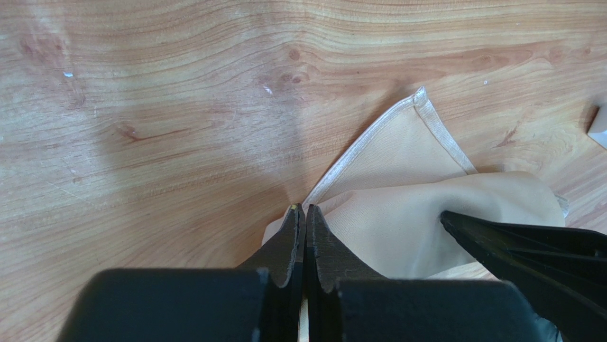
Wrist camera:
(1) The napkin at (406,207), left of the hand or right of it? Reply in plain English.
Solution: The napkin at (406,207)? right.
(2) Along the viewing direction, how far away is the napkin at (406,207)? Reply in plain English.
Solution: The napkin at (406,207) sits about 18.3 cm away.
